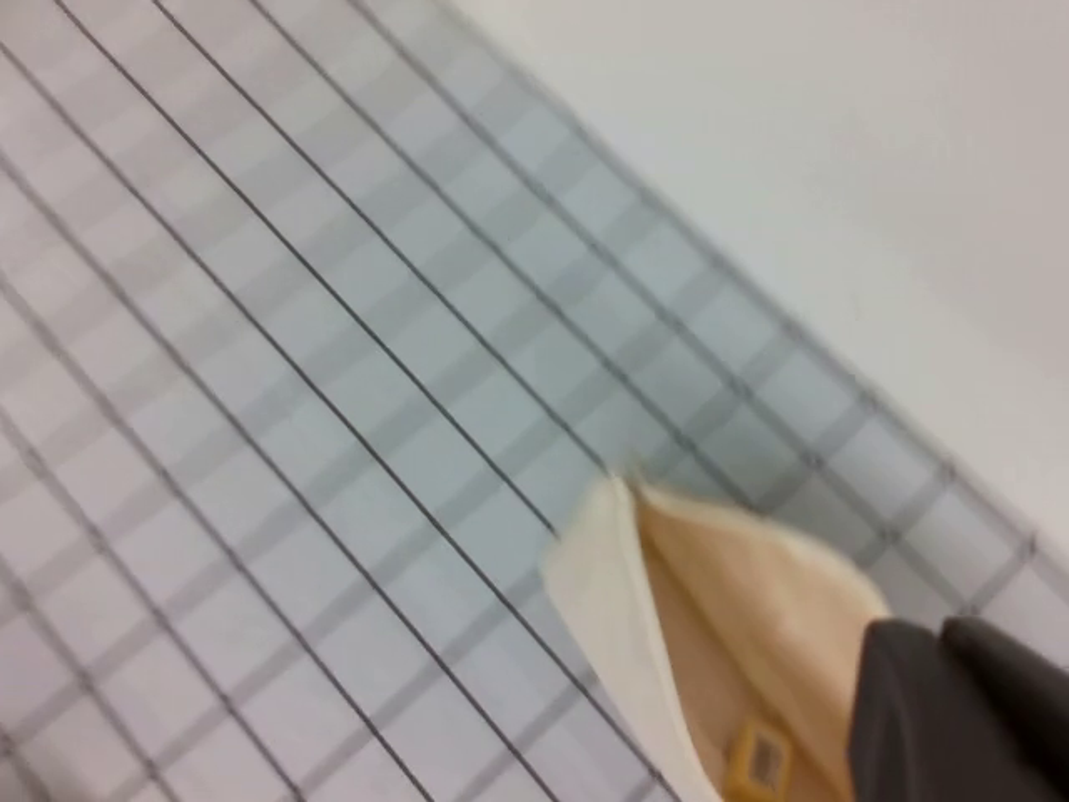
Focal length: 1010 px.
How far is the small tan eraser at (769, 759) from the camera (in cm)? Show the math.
Real span ≈ 2.7 cm
Edges: (729, 759), (792, 759)
Span in pixels = 792 − 729 = 63 px
Distance from the camera = focal length × real span ÷ span in pixels = 1010 × 2.7 ÷ 63 = 43.3 cm
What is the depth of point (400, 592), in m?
0.468
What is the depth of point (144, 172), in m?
0.544
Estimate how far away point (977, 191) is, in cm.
39.6
